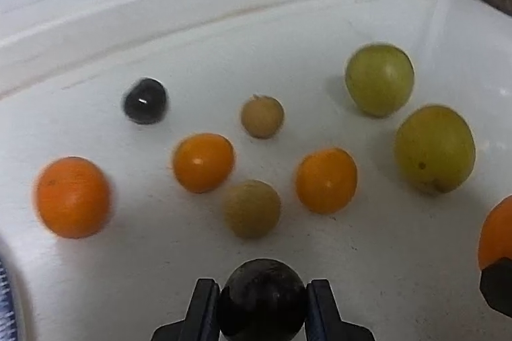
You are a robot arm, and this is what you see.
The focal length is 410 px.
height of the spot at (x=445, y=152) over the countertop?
1.4 inches

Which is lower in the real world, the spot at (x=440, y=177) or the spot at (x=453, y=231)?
the spot at (x=453, y=231)

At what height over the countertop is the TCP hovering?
1.8 inches

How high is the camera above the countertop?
6.5 inches

